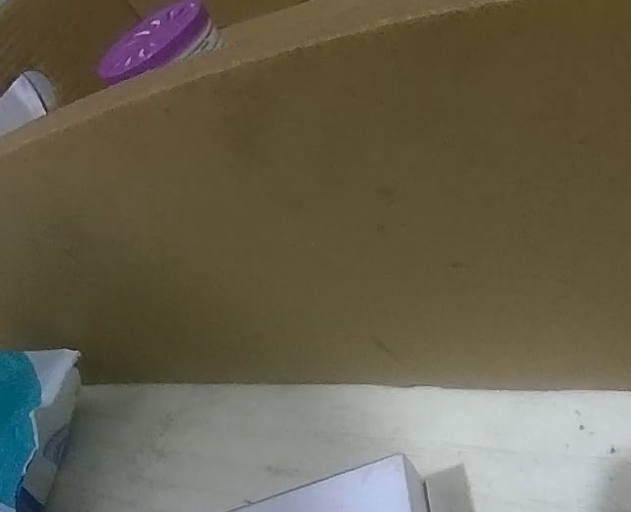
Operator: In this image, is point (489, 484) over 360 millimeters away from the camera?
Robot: No
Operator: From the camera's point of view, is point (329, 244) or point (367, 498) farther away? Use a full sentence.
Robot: Checking point (367, 498) against point (329, 244), the farther from the camera turns out to be point (329, 244).
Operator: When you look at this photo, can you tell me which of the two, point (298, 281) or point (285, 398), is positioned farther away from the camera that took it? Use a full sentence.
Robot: Of point (298, 281) and point (285, 398), the camera is farther from point (285, 398).
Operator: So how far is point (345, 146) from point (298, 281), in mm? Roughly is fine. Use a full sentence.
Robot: The actual distance between point (345, 146) and point (298, 281) is close to 50 millimeters.
